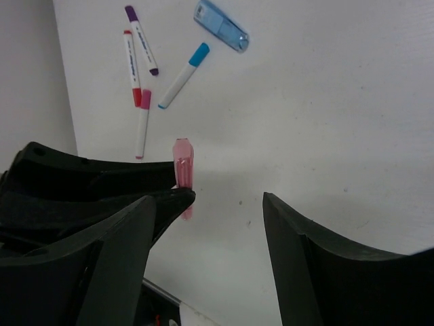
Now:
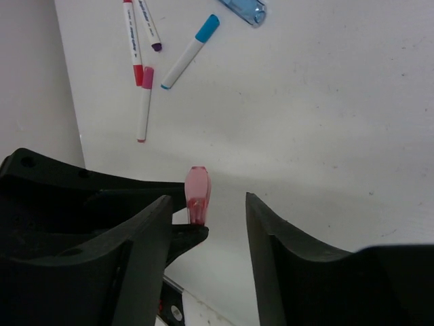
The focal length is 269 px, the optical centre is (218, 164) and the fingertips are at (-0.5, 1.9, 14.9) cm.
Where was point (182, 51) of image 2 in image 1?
[177, 75]
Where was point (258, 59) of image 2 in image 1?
[243, 79]
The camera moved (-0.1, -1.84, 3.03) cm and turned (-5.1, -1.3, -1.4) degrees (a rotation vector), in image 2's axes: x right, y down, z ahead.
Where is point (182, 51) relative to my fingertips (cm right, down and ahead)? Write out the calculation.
In image 1: (177, 75)
Lens distortion: small
With the camera's turn undone = (177, 75) rotated by (5.1, 1.3, 1.4) degrees = (184, 47)
Parallax in y = 47 - 51 = -4 px, too small to triangulate
Depth by eye: about 33.1 cm
Right of the camera = (x - centre x) * depth / focal length = (182 - 218) * 33.1 / 269 = -4.4 cm
Down from the camera = (y - centre y) * depth / focal length = (51 - 164) * 33.1 / 269 = -13.9 cm
From the fingertips = (right, down, depth) - fingertips = (-4.4, -13.9, 33.1) - (-0.5, 1.9, 14.9) = (-3.9, -15.8, 18.2) cm
Between the fingers? no
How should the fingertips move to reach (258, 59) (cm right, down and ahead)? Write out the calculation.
In image 1: (243, 79)
Lens distortion: small
With the camera's turn undone = (243, 79) rotated by (5.1, 1.3, 1.4) degrees = (253, 52)
Parallax in y = 52 - 59 = -7 px, too small to triangulate
Depth by eye: about 25.8 cm
Right of the camera = (x - centre x) * depth / focal length = (258 - 218) * 25.8 / 269 = 3.8 cm
Down from the camera = (y - centre y) * depth / focal length = (59 - 164) * 25.8 / 269 = -10.1 cm
From the fingertips = (right, down, depth) - fingertips = (3.8, -10.1, 25.8) - (-0.5, 1.9, 14.9) = (4.3, -12.0, 10.9) cm
Between the fingers? no
